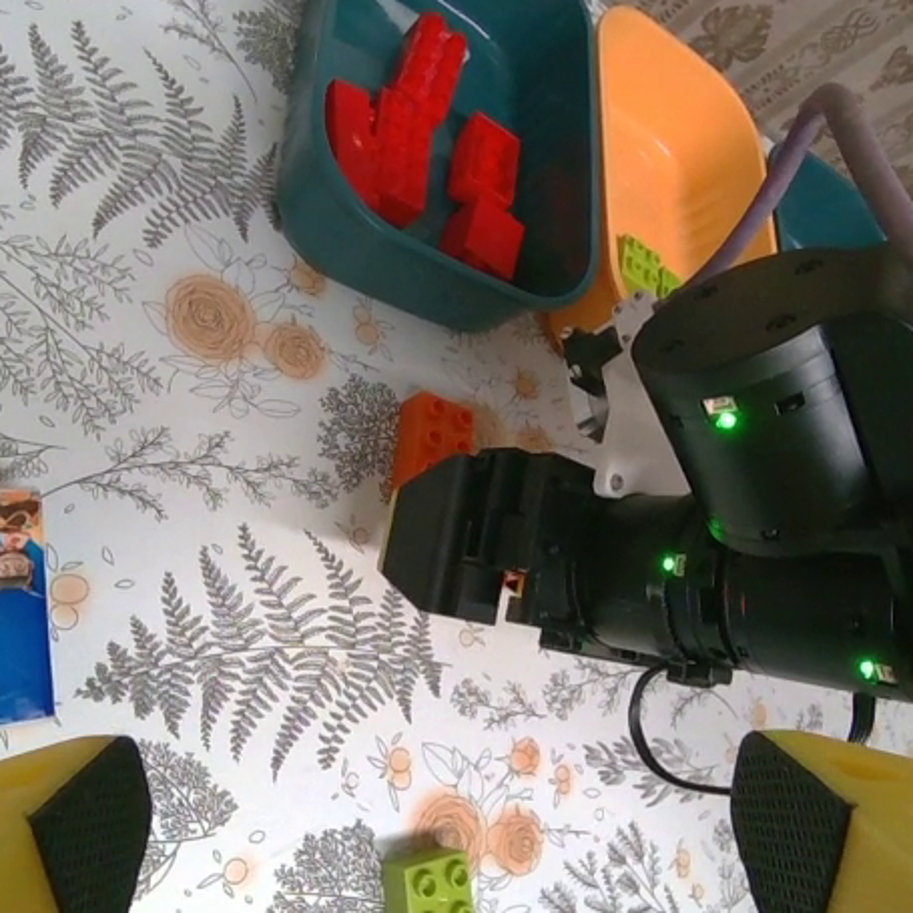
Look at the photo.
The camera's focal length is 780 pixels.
how far is the small green brick located at [424, 883] away from the gripper tips
10.0 inches
